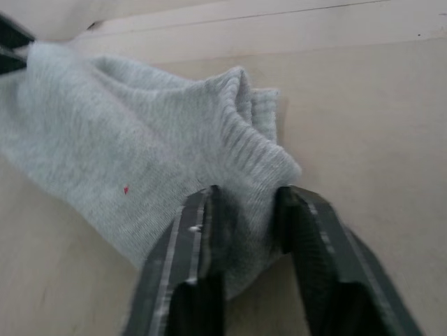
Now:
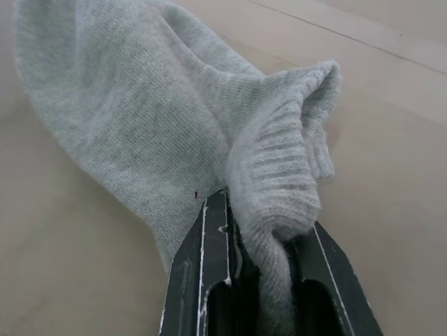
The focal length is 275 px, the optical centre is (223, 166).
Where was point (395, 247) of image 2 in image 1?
[361, 164]
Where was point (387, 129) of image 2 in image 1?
[325, 75]
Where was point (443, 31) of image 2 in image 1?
out of view
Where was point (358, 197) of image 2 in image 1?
[317, 139]
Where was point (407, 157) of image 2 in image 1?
[349, 90]
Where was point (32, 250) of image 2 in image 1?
[72, 287]
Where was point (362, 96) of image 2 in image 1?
[296, 60]
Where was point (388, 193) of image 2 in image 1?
[342, 125]
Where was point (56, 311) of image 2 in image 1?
[105, 326]
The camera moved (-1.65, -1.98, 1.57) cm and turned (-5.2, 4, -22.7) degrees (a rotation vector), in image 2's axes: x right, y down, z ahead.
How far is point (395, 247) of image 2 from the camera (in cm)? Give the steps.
In image 1: (361, 164)
Lens distortion: small
Without the rotation = (361, 164) rotated by (5.2, -4, 22.7) degrees = (333, 188)
Disparity in x = 333 − 395 = -62 px
Pixels from centre = 333 − 223 = 110 px
Depth = (focal length × move right − pixels from centre × move ahead) ÷ disparity = (275 × (-1.65) − 110 × 1.57) ÷ (-62) = (-453.75 − 172.7) ÷ (-62) = -626.45 ÷ (-62) = 10.1 cm
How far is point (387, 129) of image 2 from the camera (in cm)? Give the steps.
In image 1: (325, 75)
Lens distortion: small
Without the rotation = (325, 75) rotated by (5.2, -4, 22.7) degrees = (338, 93)
Disparity in x = 338 − 387 = -49 px
Pixels from centre = 338 − 223 = 115 px
Depth = (focal length × move right − pixels from centre × move ahead) ÷ disparity = (275 × (-1.65) − 115 × 1.57) ÷ (-49) = (-453.75 − 180.55) ÷ (-49) = -634.3 ÷ (-49) = 12.9 cm
